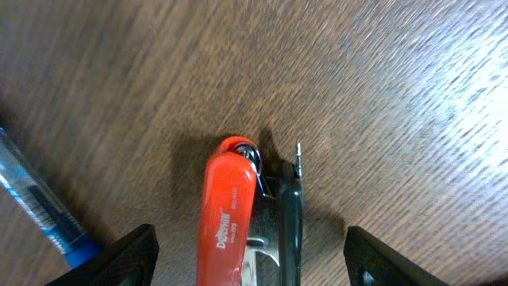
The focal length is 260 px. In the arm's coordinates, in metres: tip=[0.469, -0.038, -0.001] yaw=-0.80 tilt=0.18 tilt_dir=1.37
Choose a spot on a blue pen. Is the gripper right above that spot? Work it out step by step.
Blue pen: at (28, 190)
Where the gripper would land: (251, 236)
Error right in the picture ≈ -0.086 m
Error up in the picture ≈ 0.014 m
Picture right, in the arm's axes = (cos(yaw), sin(yaw)) = (cos(-0.80), sin(-0.80)) = (0.697, -0.717)
Picture up, in the arm's axes = (-sin(yaw), cos(yaw)) = (0.717, 0.697)
Move = error right × picture right + error up × picture up = -0.086 × (0.697, -0.717) + 0.014 × (0.717, 0.697) = (-0.050, 0.071) m
Target = tip + move = (0.469, -0.038) + (-0.050, 0.071) = (0.419, 0.033) m
Length of the move = √((-0.050)² + 0.071²) = 0.087 m
Lined up (within 0.02 m)? 0.087 ≥ 0.02, so no
